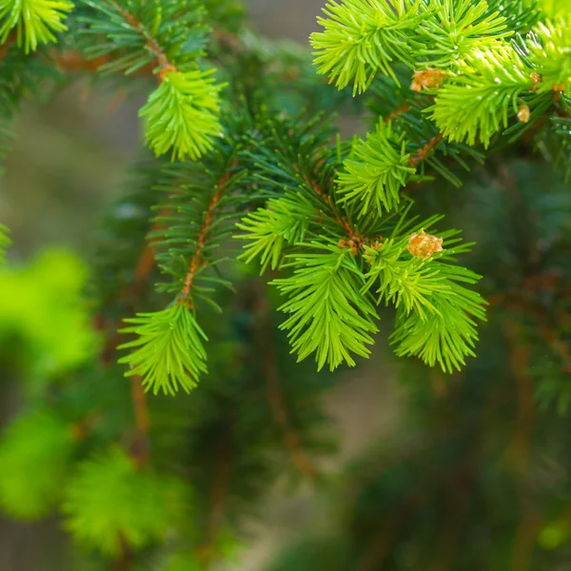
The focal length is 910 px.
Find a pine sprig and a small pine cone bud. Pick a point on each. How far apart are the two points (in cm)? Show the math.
Pine sprig: pixel (326, 306), depth ≈ 29.9 cm
Small pine cone bud: pixel (427, 79), depth ≈ 29.9 cm
Gap in the image plane ≈ 8.2 cm
Depth gap = 29.9 - 29.9 = 0.0 cm
Total distance = √(gap in the image plane² + depth gap²) = √(8.2² + 0.0²) = 8.2 cm
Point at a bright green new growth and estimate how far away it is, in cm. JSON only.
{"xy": [427, 304], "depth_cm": 29.4}
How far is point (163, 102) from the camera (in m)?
0.323
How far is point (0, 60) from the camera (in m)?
0.381
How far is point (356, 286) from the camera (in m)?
0.305
